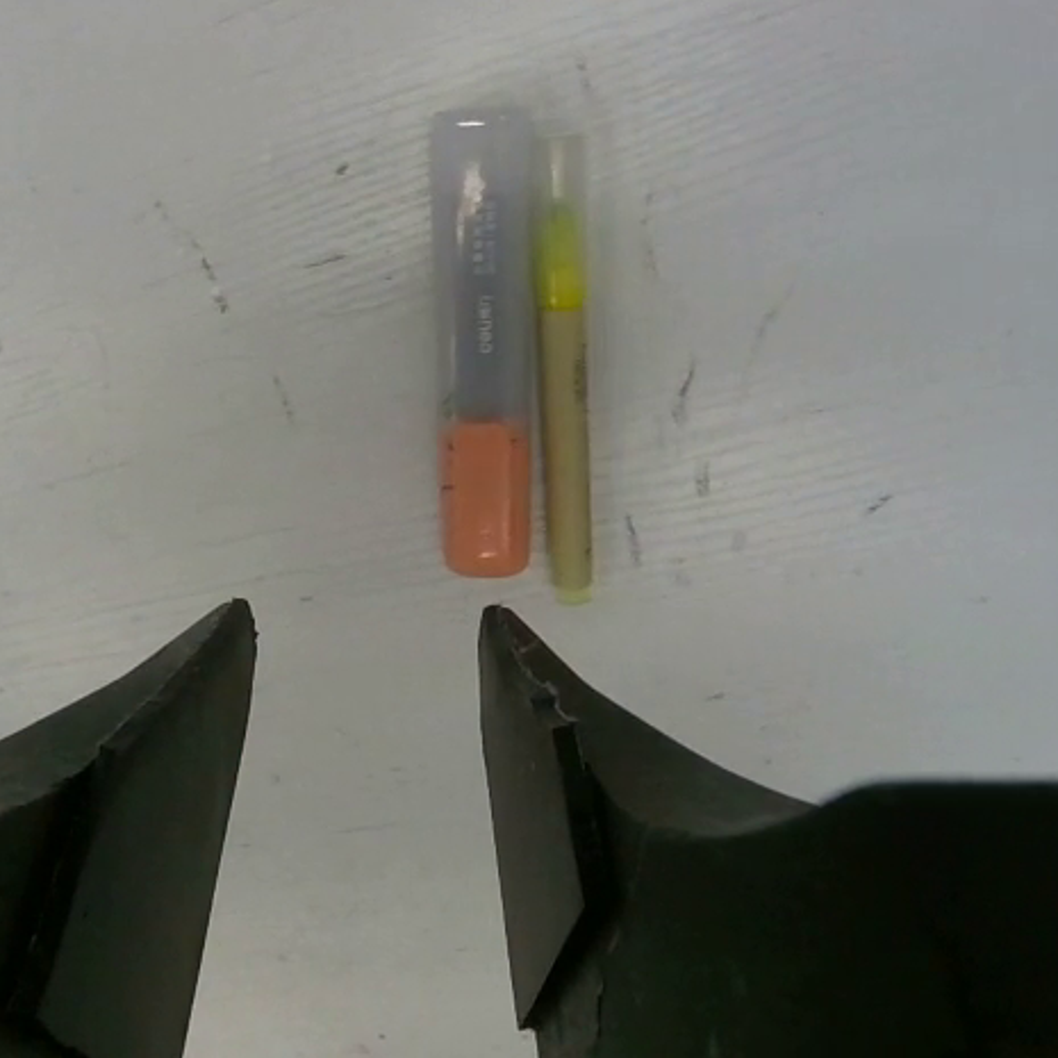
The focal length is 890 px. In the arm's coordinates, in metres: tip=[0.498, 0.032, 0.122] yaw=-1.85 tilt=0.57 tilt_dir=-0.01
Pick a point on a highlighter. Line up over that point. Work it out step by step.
Highlighter: pixel (478, 146)
Spot straight below the gripper: (439, 474)
Gap right in the picture ≈ 0.008 m
Gap up in the picture ≈ 0.081 m
Picture right, in the arm's axes = (cos(yaw), sin(yaw)) = (cos(-1.85), sin(-1.85)) = (-0.276, -0.961)
Picture up, in the arm's axes = (-sin(yaw), cos(yaw)) = (0.961, -0.276)
Move = gap right × picture right + gap up × picture up = 0.008 × (-0.276, -0.961) + 0.081 × (0.961, -0.276) = (0.076, -0.030) m
Goal = tip + move = (0.498, 0.032) + (0.076, -0.030) = (0.574, 0.002) m
Length of the move = √(0.076² + (-0.030)²) = 0.082 m
Lined up already (within 0.02 m)? 0.082 ≥ 0.02, so no
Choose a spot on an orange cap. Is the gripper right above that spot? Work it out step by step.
Orange cap: pixel (483, 458)
Spot straight below the gripper: (439, 474)
Gap right in the picture ≈ 0.013 m
Gap up in the picture ≈ 0.007 m
Picture right, in the arm's axes = (cos(yaw), sin(yaw)) = (cos(-1.85), sin(-1.85)) = (-0.276, -0.961)
Picture up, in the arm's axes = (-sin(yaw), cos(yaw)) = (0.961, -0.276)
Move = gap right × picture right + gap up × picture up = 0.013 × (-0.276, -0.961) + 0.007 × (0.961, -0.276) = (0.003, -0.014) m
Goal = tip + move = (0.498, 0.032) + (0.003, -0.014) = (0.501, 0.018) m
Length of the move = √(0.003² + (-0.014)²) = 0.014 m
Lined up (within 0.02 m)? 0.014 < 0.02, so yes
